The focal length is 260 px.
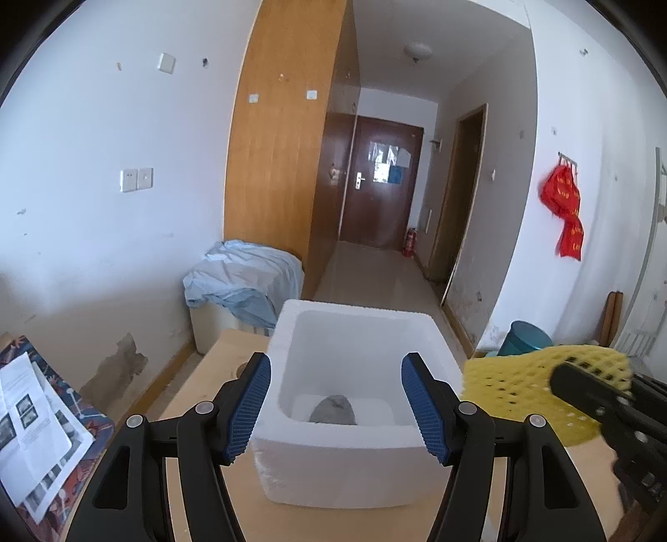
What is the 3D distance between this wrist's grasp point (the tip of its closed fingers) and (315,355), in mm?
171

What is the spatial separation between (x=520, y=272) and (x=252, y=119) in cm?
191.5

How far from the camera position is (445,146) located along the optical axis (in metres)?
2.685

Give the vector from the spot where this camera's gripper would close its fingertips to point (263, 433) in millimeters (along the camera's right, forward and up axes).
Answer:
(-44, 6, -54)

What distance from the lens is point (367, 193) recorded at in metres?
3.675

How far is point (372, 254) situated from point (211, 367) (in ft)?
11.059

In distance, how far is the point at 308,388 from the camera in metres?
0.317

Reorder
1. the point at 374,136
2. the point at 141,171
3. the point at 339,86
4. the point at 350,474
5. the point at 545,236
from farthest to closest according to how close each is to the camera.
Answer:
the point at 374,136 → the point at 339,86 → the point at 545,236 → the point at 141,171 → the point at 350,474

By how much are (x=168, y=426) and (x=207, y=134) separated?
57.60 inches

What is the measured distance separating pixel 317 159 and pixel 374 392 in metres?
1.331

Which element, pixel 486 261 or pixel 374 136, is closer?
pixel 486 261

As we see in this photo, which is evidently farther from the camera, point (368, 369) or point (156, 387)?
point (156, 387)

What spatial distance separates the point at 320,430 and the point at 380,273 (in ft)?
9.582

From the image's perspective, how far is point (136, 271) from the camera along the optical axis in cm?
82.4

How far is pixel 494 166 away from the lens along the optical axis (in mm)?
1532

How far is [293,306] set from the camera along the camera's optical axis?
10.95 inches

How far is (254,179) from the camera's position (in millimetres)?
1393

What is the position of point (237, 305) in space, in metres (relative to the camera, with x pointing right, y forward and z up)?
(-0.456, 1.146, -0.073)

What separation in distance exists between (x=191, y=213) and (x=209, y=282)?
38.5cm

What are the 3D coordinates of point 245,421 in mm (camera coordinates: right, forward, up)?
(-32, 79, -46)

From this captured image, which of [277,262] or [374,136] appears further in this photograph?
[374,136]

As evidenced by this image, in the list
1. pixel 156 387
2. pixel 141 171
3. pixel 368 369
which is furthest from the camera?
pixel 156 387

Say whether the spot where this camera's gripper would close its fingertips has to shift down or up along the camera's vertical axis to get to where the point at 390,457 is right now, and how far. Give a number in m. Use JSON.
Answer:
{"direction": "down", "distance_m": 0.076}

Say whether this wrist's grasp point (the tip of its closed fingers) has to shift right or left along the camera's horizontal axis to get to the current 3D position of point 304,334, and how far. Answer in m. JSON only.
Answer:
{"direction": "left", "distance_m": 0.033}

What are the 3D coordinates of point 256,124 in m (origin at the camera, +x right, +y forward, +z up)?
(-0.465, 1.243, 0.981)

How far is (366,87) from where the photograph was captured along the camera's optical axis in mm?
2954

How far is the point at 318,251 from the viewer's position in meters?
1.986
